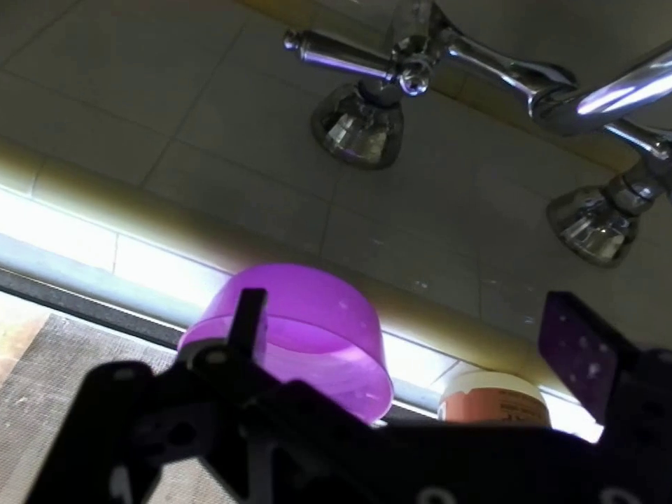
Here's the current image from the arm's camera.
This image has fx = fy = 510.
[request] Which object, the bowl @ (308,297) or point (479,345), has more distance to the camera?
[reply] point (479,345)
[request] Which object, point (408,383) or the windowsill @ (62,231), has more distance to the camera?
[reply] point (408,383)
